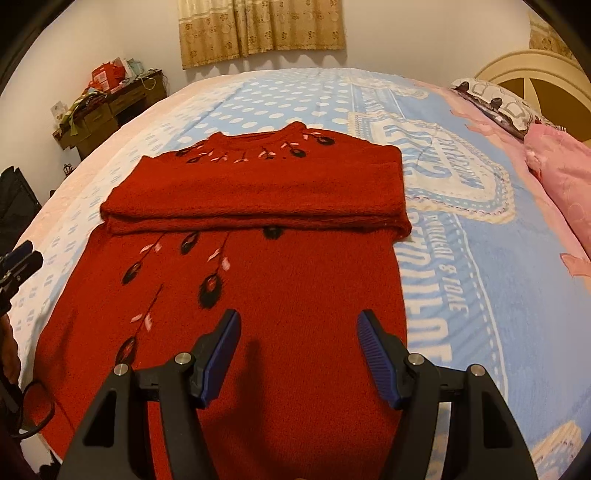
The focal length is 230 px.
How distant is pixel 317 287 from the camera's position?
156 mm

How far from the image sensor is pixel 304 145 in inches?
11.83

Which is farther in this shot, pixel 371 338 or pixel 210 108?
pixel 210 108

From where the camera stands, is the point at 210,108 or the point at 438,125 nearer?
the point at 438,125

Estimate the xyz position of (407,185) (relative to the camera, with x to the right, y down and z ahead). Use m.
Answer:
(0.139, -0.088, 0.254)

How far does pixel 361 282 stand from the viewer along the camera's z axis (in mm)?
155

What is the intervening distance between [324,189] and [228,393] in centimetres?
19.2

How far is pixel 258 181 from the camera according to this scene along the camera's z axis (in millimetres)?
231

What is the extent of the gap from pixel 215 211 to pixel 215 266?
6.0 cm

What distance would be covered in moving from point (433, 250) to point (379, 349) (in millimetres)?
140

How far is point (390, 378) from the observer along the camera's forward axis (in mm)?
67

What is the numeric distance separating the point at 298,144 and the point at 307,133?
0.118ft

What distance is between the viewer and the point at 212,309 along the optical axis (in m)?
0.15

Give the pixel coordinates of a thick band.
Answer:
(255, 199)

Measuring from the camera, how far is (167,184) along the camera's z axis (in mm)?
241

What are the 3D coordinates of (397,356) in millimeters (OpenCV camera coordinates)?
(38, 39, 75)

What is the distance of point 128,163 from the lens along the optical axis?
375mm

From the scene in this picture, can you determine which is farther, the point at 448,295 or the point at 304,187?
the point at 304,187
